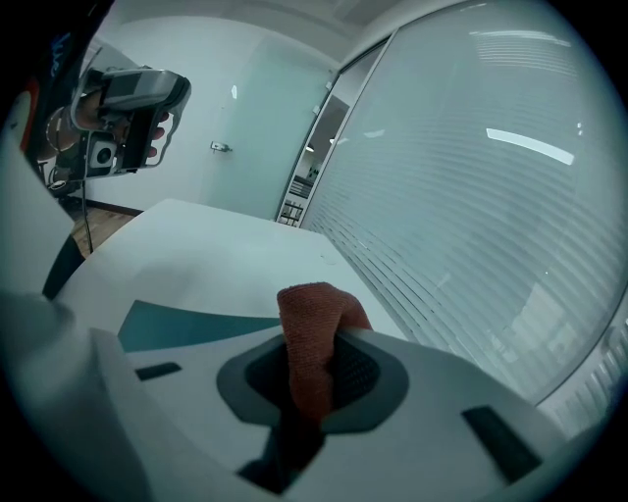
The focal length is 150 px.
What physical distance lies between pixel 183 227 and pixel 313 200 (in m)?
0.684

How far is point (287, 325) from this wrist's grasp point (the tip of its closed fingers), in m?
0.039

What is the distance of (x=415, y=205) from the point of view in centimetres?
32.9

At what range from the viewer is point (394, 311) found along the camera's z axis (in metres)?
0.330

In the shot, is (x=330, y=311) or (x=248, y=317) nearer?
(x=330, y=311)

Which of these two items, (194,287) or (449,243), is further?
(449,243)

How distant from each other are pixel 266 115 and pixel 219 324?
1.796 m

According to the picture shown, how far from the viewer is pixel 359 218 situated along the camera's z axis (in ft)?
1.652

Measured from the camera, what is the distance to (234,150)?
1.181m

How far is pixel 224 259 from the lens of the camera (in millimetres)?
262

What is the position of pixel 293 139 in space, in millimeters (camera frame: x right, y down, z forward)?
(-245, -1194, 1377)

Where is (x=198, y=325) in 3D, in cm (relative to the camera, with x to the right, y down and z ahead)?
(-9.1, 5.8, 8.9)

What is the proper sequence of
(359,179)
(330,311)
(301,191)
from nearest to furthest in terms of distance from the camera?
(330,311), (359,179), (301,191)

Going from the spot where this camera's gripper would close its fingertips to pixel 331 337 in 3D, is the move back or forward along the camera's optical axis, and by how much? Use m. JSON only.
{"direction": "back", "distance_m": 0.034}

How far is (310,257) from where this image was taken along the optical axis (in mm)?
416

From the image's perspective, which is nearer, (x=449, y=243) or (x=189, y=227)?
(x=449, y=243)

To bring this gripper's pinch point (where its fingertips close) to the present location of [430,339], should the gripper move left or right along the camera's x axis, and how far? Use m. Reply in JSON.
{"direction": "right", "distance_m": 0.249}

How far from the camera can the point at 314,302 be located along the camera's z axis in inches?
2.86

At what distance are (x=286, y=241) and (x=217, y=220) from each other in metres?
0.211

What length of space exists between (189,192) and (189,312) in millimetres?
1704

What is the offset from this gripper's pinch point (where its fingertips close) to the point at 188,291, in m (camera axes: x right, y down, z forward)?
(-0.180, 0.009, 0.066)

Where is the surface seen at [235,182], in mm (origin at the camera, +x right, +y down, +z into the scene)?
(-854, -701, 1358)

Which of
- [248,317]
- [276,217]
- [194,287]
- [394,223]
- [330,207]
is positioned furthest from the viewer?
[276,217]

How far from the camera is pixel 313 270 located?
0.365m

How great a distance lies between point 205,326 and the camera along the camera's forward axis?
0.297ft

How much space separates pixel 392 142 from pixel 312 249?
0.461 m

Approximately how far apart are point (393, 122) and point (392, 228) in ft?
1.363
